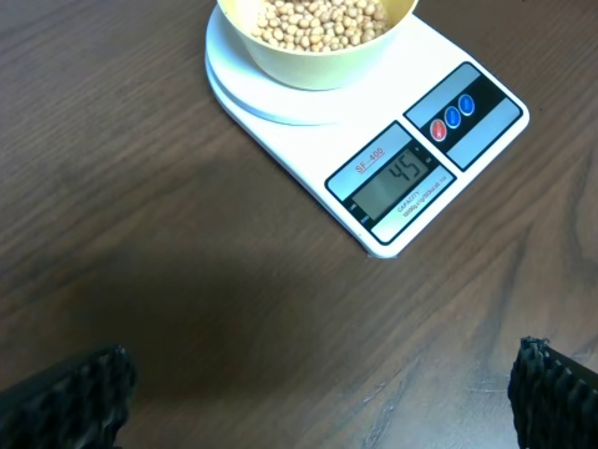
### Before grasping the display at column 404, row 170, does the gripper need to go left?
nope

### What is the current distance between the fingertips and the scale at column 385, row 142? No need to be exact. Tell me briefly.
Straight-line range from the fingertips to the scale: 0.19 meters.

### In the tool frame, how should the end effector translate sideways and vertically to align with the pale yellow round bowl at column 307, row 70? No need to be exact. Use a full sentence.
It's 0.01 meters to the left and 0.05 meters up in the gripper's frame.

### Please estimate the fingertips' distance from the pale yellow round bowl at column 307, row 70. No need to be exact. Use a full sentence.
Measured at the fingertips, my distance to the pale yellow round bowl is 0.18 meters.

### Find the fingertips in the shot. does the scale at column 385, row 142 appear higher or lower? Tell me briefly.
The scale at column 385, row 142 is higher in the shot.

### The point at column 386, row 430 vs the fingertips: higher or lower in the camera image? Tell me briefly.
The point at column 386, row 430 is lower in the camera image.

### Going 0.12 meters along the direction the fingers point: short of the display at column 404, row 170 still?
yep

